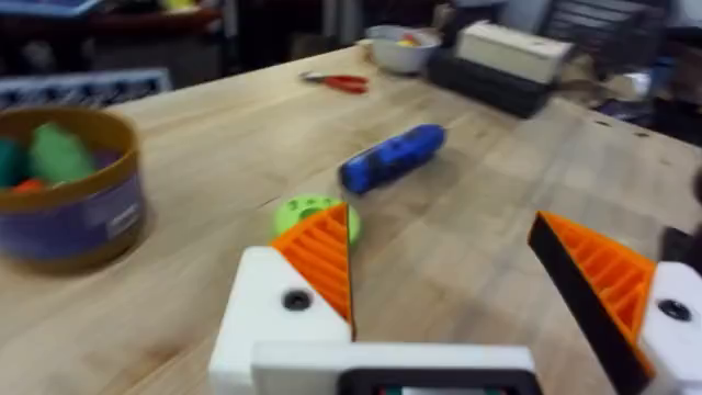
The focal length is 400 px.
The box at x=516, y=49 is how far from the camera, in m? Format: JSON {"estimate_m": 0.766}
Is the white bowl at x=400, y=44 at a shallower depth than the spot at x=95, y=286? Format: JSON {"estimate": false}
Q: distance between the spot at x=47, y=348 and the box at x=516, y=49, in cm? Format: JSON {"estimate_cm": 82.2}
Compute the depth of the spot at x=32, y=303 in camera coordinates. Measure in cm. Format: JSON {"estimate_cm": 31.3}
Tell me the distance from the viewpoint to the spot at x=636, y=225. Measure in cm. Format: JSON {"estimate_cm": 52.5}
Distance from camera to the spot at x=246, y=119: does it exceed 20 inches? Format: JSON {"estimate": true}
